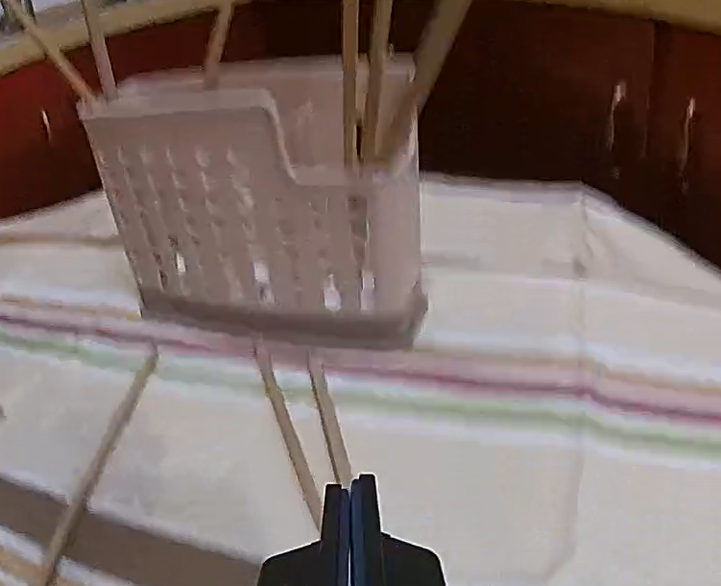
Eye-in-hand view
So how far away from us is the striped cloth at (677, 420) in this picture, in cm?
25.4
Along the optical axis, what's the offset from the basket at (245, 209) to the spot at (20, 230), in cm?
26.9
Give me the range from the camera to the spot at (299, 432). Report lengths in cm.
27.3
